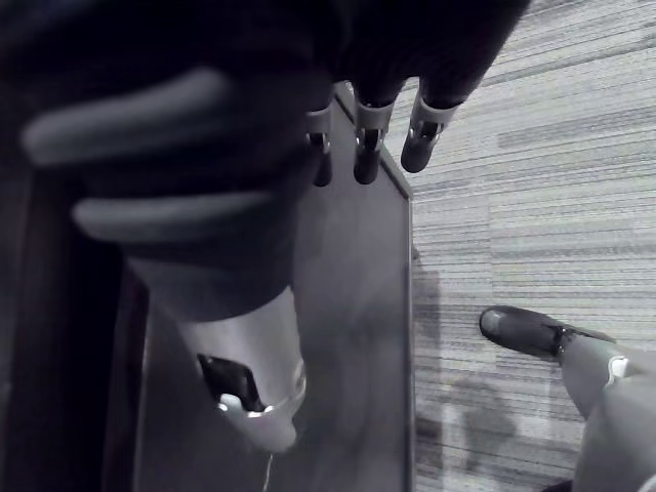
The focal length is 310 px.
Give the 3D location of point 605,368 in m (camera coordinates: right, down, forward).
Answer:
(0.235, 0.091, 0.250)

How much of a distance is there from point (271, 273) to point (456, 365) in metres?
0.608

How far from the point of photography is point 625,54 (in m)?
0.542

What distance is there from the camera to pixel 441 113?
0.122 m

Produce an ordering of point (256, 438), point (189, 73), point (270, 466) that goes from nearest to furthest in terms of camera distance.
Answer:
point (189, 73) < point (256, 438) < point (270, 466)

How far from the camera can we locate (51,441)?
6.5cm

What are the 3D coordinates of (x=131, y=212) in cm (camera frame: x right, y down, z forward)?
(-3.1, -0.7, 5.1)

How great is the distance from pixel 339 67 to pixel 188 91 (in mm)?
39

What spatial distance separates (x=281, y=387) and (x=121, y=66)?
71 millimetres

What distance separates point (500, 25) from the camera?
2.61 inches

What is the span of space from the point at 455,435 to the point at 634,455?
0.449 m

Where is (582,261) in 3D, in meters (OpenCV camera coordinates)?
(0.445, 0.008, 0.517)

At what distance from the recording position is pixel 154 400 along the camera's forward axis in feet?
0.288

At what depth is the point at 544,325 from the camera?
517mm

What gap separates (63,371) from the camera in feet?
0.223

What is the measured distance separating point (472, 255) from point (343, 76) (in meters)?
0.597

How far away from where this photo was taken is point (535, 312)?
1.754 ft

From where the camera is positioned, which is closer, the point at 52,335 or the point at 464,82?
the point at 52,335

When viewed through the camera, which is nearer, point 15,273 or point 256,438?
point 15,273

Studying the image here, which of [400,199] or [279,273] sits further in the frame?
[400,199]

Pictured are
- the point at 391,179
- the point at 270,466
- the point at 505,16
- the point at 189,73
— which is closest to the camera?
the point at 189,73

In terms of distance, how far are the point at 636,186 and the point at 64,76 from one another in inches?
28.86

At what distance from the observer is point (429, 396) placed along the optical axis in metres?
0.586
